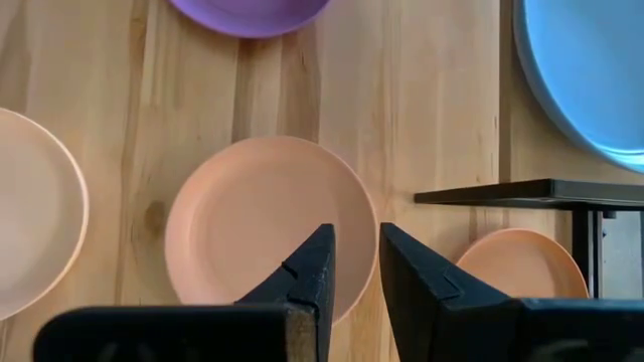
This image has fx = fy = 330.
Question: Gripper needs to go left or right to reach the pale pink plate @ x=274, y=187?
1) right 2) left
Answer: 2

Question: Gripper needs to go left or right to reach the purple plate @ x=239, y=18?
1) right 2) left
Answer: 2

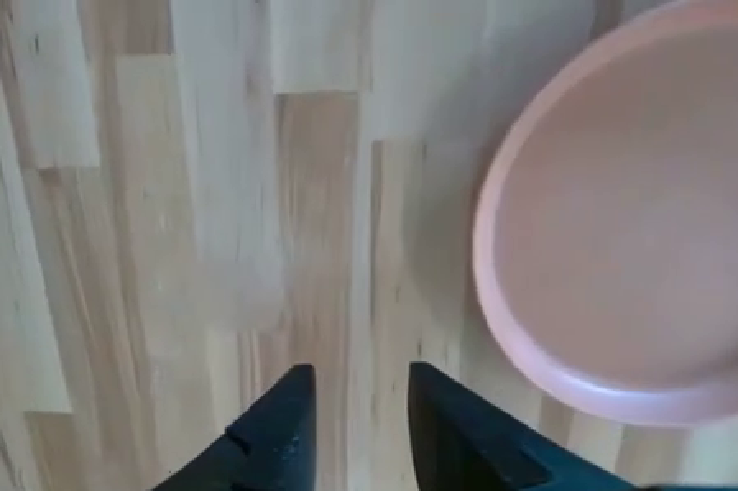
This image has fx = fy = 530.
Question: Gripper needs to go left or right to reach the pale peach plate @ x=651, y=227?
1) right 2) left
Answer: 1

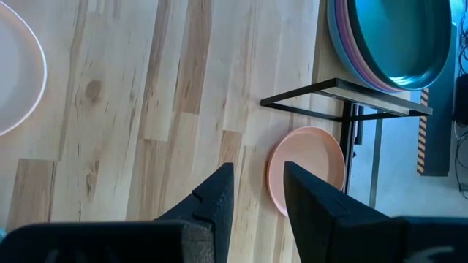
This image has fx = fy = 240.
Question: Gripper needs to go left or right to reach the pale pink plate @ x=309, y=148?
1) right 2) left
Answer: 1

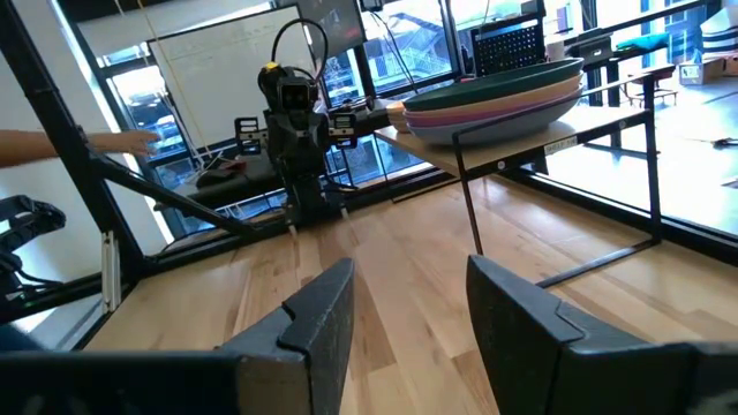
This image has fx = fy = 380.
Question: Gripper needs to go left or right to reach the sage green plate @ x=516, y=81?
1) left 2) right
Answer: 2

